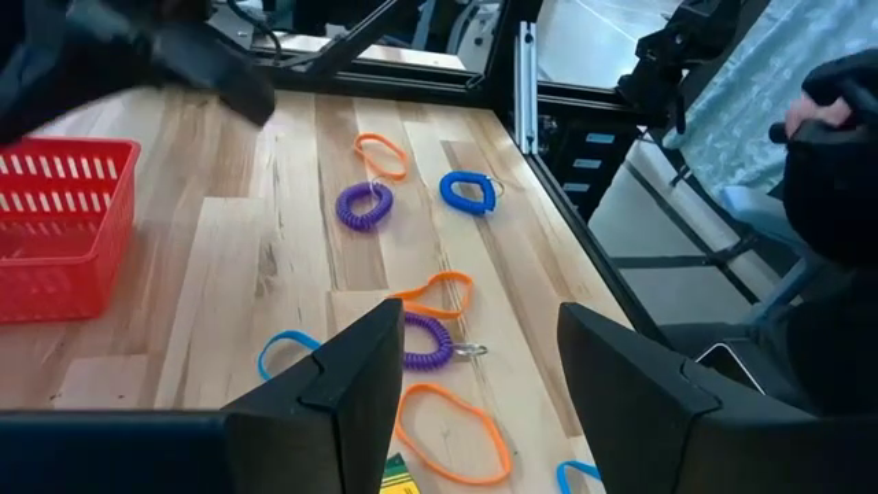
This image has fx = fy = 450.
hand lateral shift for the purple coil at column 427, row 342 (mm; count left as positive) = 20
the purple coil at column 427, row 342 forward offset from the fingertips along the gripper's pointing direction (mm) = 154
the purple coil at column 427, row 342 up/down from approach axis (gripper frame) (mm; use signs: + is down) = 98
